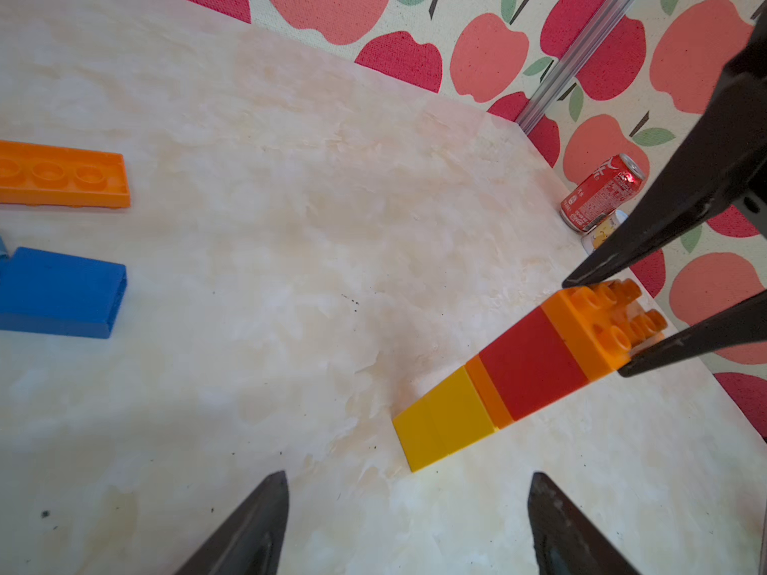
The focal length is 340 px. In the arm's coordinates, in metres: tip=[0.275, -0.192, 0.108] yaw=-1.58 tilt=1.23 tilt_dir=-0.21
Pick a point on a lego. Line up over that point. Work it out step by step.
Lego: pixel (57, 294)
Going straight down, the gripper lands at: (304, 535)
Offset right in the image: about -0.131 m
Offset up in the image: about 0.073 m
Image right, in the arm's axes = (cos(yaw), sin(yaw)) = (cos(-1.58), sin(-1.58)) = (-0.009, -1.000)
Image up, in the arm's axes = (-sin(yaw), cos(yaw)) = (1.000, -0.009)
Move = offset right * image right + offset up * image up = -0.131 * (-0.009, -1.000) + 0.073 * (1.000, -0.009) = (0.074, 0.130) m
Goal = tip + move = (0.275, -0.192) + (0.074, 0.130) = (0.349, -0.062) m
Length of the move = sqrt(0.074^2 + 0.130^2) = 0.150 m
Lined up already (within 0.02 m)? 0.150 >= 0.02, so no
